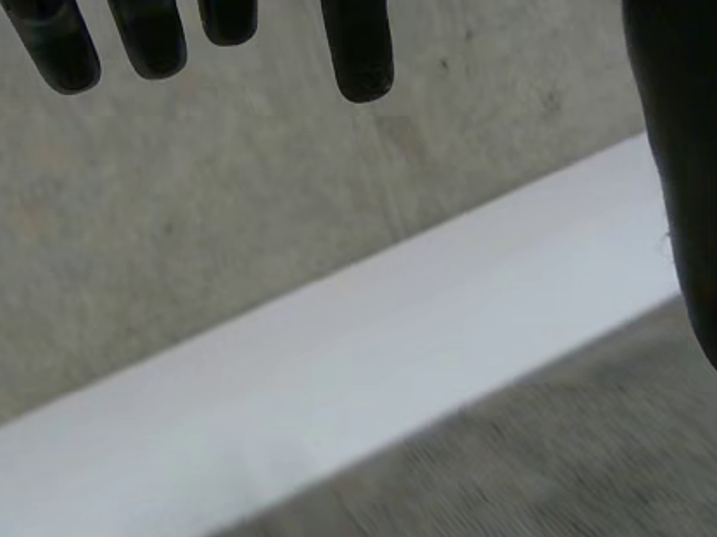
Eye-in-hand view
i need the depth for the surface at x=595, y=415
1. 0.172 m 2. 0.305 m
2
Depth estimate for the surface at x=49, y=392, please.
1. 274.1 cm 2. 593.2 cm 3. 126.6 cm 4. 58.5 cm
4
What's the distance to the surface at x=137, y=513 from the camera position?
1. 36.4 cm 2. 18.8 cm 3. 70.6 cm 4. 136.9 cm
1
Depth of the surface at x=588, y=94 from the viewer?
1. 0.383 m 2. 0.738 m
2
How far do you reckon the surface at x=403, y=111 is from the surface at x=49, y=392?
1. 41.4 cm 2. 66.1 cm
1
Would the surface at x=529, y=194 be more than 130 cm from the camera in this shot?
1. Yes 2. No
2
